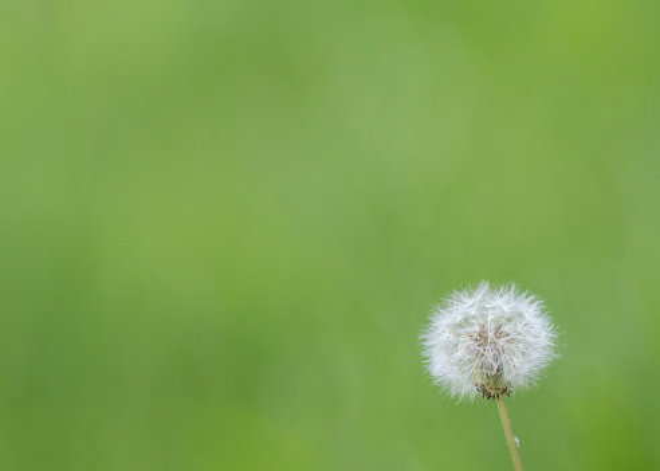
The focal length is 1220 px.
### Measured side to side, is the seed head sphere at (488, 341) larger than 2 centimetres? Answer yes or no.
Yes

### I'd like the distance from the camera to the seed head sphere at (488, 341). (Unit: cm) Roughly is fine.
I'd estimate 36 centimetres.

